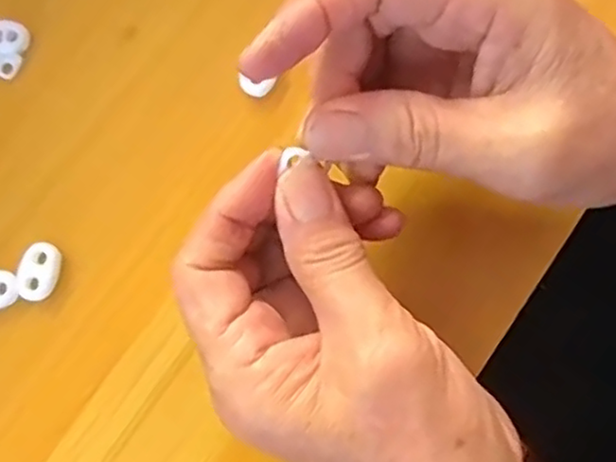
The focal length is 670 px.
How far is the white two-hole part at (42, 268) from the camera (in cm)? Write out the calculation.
Endpoints: (39, 242), (39, 302)
Physical span: about 2.4 cm
Span in pixels = 302 - 242 = 60 px
Depth = focal length * physical span / span in pixels = 670 * 2.4 / 60 = 26.8 cm
